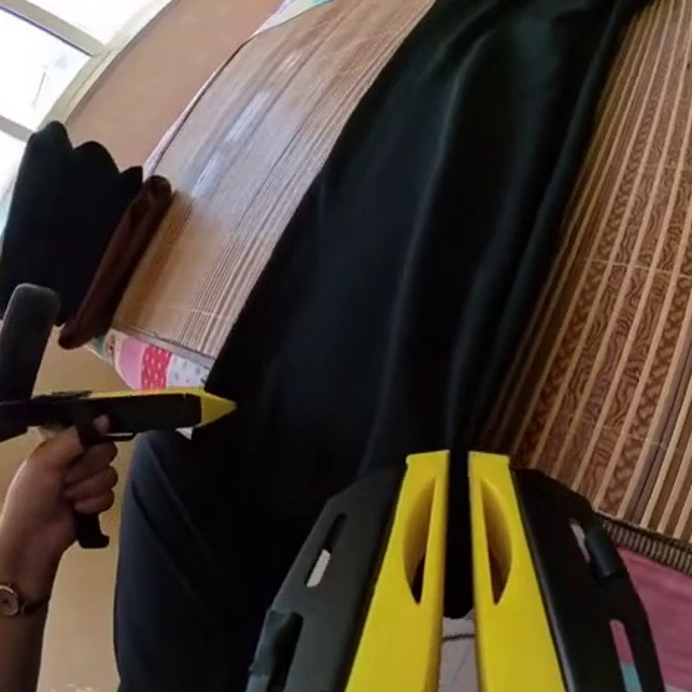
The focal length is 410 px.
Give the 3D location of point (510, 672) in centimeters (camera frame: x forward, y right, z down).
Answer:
(4.8, 2.4, 5.1)

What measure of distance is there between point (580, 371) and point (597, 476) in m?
0.058

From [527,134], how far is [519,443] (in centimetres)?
21.1

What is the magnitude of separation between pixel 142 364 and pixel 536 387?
0.536 meters

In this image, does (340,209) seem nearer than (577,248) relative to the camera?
No

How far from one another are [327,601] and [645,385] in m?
0.186

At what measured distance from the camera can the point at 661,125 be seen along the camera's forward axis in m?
0.227

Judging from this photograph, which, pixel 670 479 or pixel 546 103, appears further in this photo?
pixel 546 103

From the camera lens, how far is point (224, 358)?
359 millimetres

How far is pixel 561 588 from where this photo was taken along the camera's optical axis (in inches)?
2.41

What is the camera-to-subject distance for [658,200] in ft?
0.678

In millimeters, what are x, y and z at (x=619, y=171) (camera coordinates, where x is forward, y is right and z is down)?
(232, 169, -129)

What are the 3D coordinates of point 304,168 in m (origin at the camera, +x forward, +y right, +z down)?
(0.468, -0.054, -0.201)

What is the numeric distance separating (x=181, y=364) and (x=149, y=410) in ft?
0.510

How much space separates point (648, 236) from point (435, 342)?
14.4 cm

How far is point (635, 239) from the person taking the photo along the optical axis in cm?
20.6

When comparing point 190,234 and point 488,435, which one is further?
point 190,234

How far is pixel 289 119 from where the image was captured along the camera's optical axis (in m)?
0.569

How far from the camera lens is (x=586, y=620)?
53 mm

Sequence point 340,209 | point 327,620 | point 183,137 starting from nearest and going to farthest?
point 327,620, point 340,209, point 183,137

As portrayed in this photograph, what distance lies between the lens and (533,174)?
24.4 cm

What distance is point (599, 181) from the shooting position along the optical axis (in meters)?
0.238

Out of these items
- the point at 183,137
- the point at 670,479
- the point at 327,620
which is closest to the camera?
the point at 327,620
